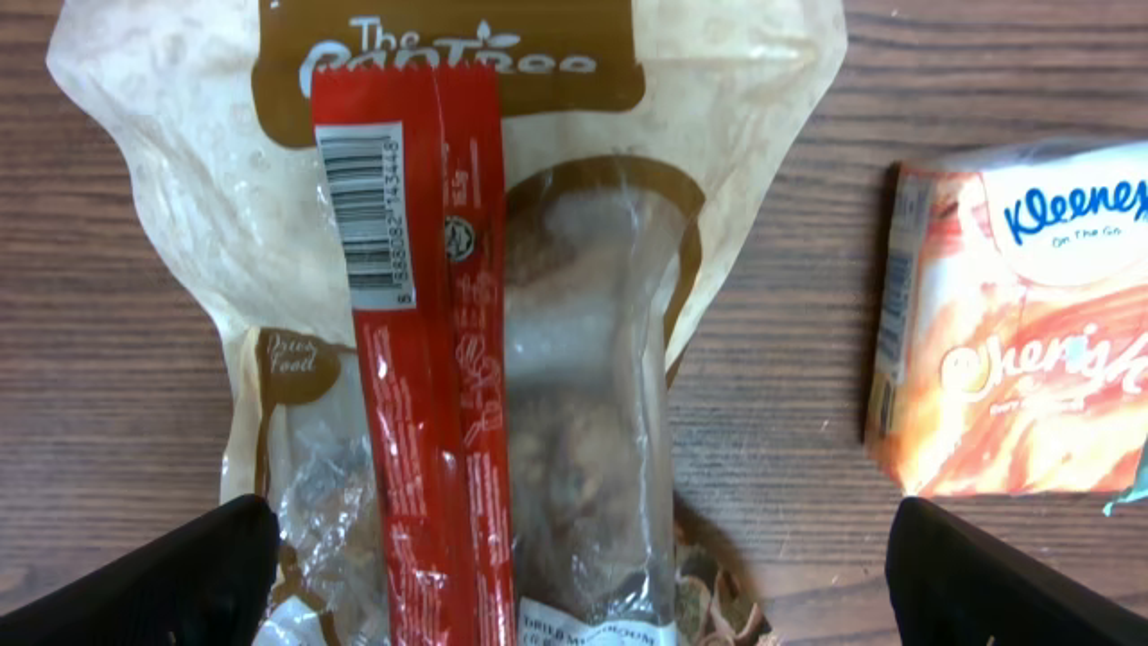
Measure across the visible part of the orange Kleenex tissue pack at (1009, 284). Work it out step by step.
Real size ≈ 7.6 cm
Endpoints: (1006, 492), (1012, 147)
Apparent size = √((1012 - 1006)² + (492 - 147)²) = 345 px
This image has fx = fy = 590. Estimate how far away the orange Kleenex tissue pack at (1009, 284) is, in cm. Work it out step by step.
Distance = focal length × real size / apparent size = 590 × 7.6 / 345 = 13.0 cm
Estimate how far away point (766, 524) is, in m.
0.16
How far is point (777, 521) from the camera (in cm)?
16.2
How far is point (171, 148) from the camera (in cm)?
11.1
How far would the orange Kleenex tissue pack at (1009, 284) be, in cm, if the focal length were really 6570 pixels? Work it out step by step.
Distance = focal length × real size / apparent size = 6570 × 7.6 / 345 = 144.7 cm
